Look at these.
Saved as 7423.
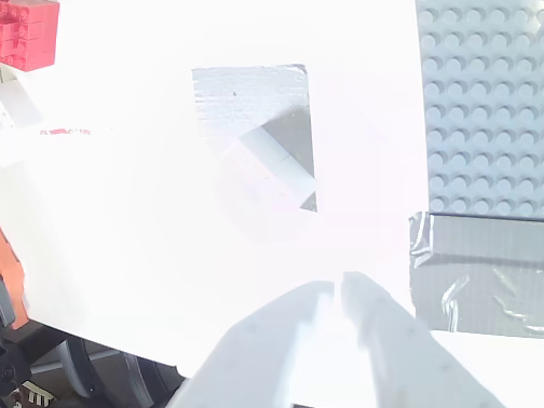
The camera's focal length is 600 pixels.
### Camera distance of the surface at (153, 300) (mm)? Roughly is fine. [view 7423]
I'd say 291 mm.

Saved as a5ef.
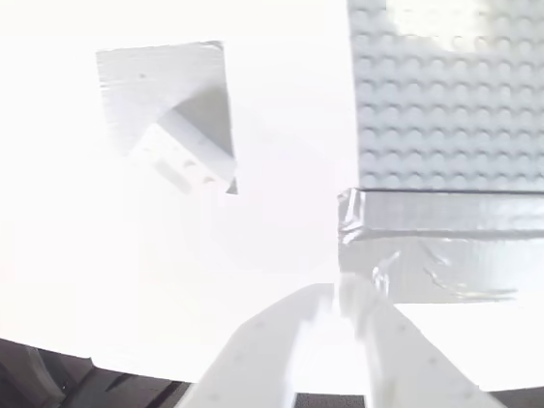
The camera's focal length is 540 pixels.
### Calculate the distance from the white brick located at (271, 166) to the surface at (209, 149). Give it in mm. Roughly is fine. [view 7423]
Estimated: 39 mm.

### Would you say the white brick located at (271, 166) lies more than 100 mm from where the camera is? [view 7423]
Yes.

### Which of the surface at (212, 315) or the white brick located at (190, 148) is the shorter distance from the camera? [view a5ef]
The white brick located at (190, 148).

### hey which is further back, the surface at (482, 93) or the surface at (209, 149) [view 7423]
The more distant is the surface at (209, 149).

